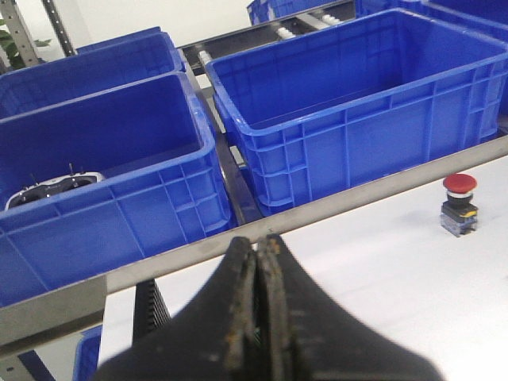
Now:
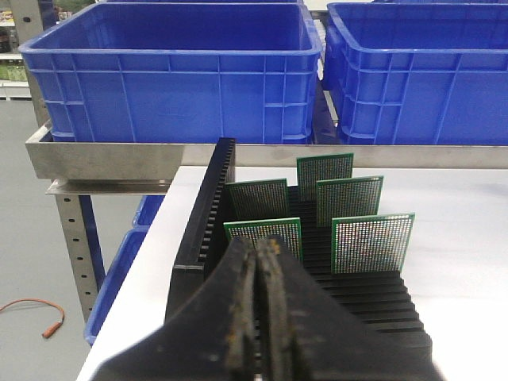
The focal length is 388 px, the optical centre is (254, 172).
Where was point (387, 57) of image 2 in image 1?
[279, 133]
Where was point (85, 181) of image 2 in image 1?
[9, 343]
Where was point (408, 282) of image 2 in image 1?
out of view
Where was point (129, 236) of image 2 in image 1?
[81, 346]
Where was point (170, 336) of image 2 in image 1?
on the gripper
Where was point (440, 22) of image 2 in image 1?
[317, 49]
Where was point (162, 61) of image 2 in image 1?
[48, 210]
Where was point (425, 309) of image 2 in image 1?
out of view
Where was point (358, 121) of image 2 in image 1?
[272, 192]
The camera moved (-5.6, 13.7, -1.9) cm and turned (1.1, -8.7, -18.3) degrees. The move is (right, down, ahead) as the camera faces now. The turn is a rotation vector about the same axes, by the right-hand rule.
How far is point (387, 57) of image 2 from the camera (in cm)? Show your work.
In image 1: (279, 133)
Lens distortion: small
With the camera's turn undone = (279, 133) rotated by (-1.1, 8.7, 18.3) degrees = (348, 159)
Shift in y = 159 - 57 = 102 px
Pixels from centre = 159 - 172 = -13 px
Depth = (focal length * move down - pixels from centre * move ahead) / shift = (388 * 13.7 - (-13) * (-1.9)) / 102 = (5315.6 - 24.7) / 102 = 5290.9 / 102 = 51.9 cm
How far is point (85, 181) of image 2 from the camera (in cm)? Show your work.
In image 1: (9, 343)
Lens distortion: small
With the camera's turn undone = (9, 343) rotated by (-1.1, 8.7, 18.3) degrees = (45, 266)
Shift in y = 266 - 181 = 85 px
Pixels from centre = 266 - 172 = 94 px
Depth = (focal length * move down - pixels from centre * move ahead) / shift = (388 * 13.7 - 94 * (-1.9)) / 85 = (5315.6 - (-178.6)) / 85 = 5494.2 / 85 = 64.6 cm
